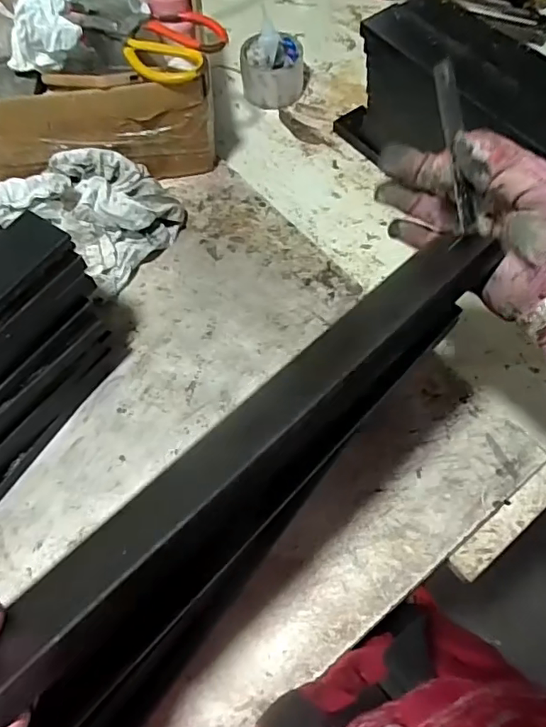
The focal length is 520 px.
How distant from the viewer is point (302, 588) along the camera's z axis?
0.424 meters

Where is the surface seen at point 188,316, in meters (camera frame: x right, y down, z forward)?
(-0.090, -0.050, 0.556)

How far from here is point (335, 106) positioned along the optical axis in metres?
0.728

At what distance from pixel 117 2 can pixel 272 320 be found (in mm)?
421

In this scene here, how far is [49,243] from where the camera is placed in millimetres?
406

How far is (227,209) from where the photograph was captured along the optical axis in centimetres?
62.4

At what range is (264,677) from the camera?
0.398m

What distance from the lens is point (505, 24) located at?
30.61 inches

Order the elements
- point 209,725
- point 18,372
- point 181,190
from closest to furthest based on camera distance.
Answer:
point 209,725
point 18,372
point 181,190

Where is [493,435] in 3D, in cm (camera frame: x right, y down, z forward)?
(20.1, 6.6, 47.6)

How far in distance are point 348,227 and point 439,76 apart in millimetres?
323

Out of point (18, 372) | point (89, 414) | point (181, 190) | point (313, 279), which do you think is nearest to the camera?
point (18, 372)

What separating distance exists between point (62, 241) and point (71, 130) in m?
0.240

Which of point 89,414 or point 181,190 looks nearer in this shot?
point 89,414

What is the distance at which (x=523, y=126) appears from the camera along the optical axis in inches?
17.94

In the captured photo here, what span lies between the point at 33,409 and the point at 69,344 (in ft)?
0.219

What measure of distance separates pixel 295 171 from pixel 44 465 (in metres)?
0.458

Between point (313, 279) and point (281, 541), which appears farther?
point (313, 279)

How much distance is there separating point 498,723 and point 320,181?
59.1 cm

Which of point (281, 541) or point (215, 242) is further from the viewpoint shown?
point (215, 242)

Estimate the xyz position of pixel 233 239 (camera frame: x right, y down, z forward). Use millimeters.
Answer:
(-45, -143, 601)

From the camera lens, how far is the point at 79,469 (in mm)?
484

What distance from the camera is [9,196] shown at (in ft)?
1.888
